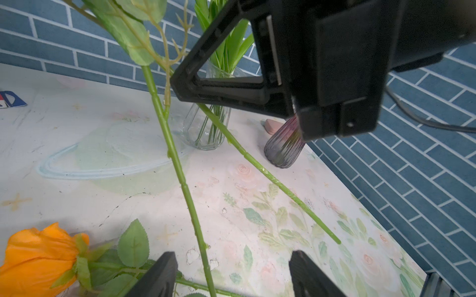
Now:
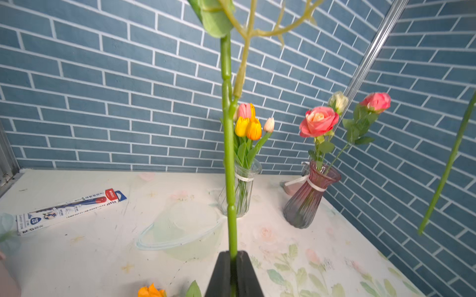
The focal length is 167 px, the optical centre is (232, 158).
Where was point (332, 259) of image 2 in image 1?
[312, 199]
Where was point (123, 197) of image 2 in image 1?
[18, 102]
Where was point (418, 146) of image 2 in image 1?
[422, 82]
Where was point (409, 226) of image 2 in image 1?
[386, 169]
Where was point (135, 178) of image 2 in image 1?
[48, 80]
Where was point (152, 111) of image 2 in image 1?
out of view
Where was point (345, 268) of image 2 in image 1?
[324, 208]
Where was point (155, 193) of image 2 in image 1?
[85, 107]
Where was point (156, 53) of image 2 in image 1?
out of view
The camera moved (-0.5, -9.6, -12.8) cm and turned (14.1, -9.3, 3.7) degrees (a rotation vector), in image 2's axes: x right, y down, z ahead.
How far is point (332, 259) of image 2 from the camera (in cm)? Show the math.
Same point in image 1: (312, 199)
Lens distortion: small, but non-square pixels can throw off triangulation
Estimated depth ≈ 52.8 cm
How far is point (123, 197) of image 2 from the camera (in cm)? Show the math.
Same point in image 1: (18, 102)
Lens distortion: small
Corrected for the turn = (18, 102) rotated by (-14.1, 9.3, -3.7) degrees = (82, 161)
Disparity in x = 82 - 123 = -41 px
Pixels from centre = 82 - 232 = -150 px
Depth = (focal length · move right - pixels from centre · move ahead) / disparity = (167 · (-0.5) - (-150) · (-12.8)) / (-41) = (-83.5 - 1920) / (-41) = -2003.5 / (-41) = 48.9 cm
